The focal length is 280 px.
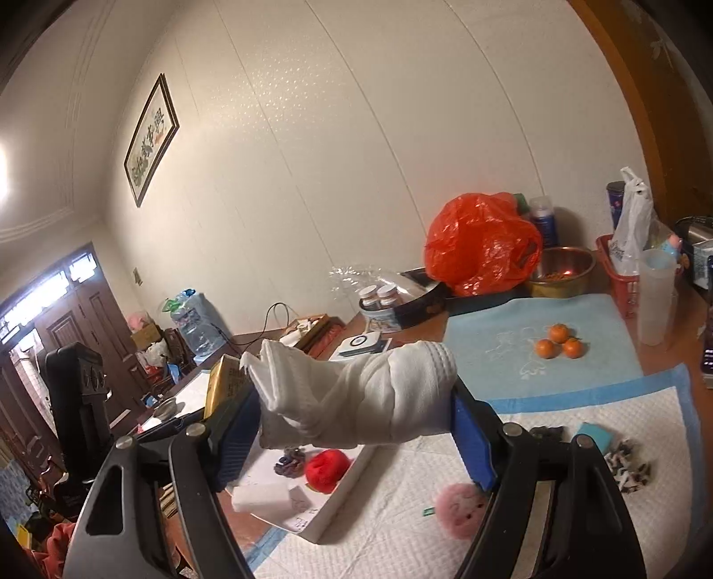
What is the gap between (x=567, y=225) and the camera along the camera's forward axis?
57.8cm

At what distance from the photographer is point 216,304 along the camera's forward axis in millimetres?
1664

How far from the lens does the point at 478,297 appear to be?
55.7cm

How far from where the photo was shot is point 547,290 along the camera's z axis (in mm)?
454

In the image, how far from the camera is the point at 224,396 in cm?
17.5

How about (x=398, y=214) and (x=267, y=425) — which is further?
(x=398, y=214)

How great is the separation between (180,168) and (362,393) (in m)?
1.711

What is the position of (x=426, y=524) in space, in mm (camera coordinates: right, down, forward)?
(83, 259, 231)

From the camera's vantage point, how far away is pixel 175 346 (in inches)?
96.30

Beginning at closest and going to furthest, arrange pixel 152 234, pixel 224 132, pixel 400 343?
pixel 400 343 → pixel 224 132 → pixel 152 234

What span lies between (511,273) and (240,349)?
1.297m

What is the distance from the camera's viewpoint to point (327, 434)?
100 millimetres

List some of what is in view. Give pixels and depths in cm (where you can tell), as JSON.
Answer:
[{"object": "brass bowl", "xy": [562, 272], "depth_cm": 50.7}, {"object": "rolled white cloth", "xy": [357, 392], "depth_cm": 11.0}, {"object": "red pompom", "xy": [328, 468], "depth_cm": 31.5}, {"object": "red basket", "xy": [624, 285]}, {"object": "clear cup", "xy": [655, 299]}]

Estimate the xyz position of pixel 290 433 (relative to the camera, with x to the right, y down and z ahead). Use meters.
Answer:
(-0.025, 0.052, 0.097)

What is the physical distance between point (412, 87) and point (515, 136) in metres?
0.319

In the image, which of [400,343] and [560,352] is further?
[400,343]

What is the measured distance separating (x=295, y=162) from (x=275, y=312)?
2.483 feet

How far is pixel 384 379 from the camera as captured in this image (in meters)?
0.111
